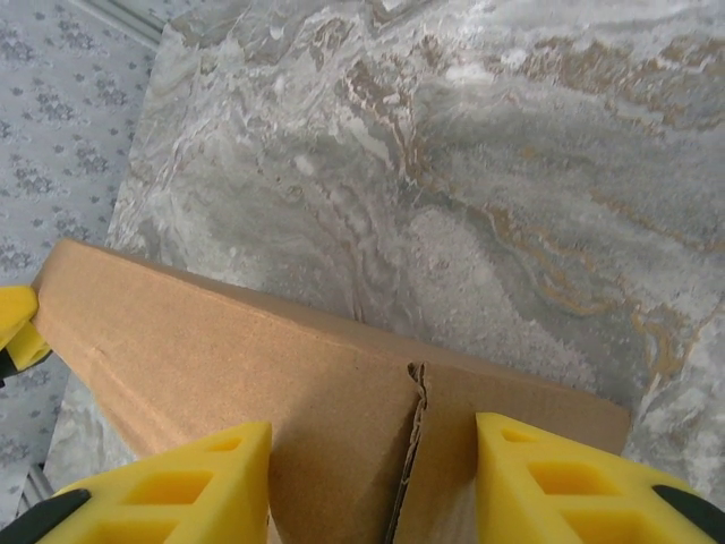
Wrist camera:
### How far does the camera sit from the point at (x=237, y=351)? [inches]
4.6

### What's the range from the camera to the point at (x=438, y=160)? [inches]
11.4

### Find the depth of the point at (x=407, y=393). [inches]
3.2

